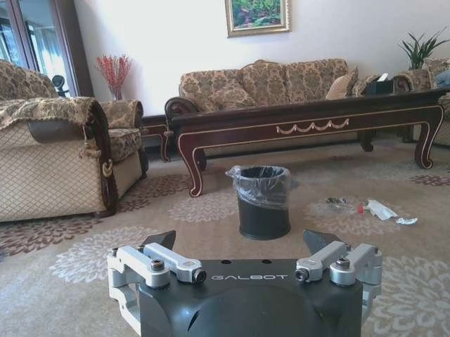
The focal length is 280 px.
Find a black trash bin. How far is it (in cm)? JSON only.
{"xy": [261, 186], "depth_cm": 108.1}
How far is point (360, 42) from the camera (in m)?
3.58
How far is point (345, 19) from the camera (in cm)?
350.2
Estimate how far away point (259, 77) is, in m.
3.34
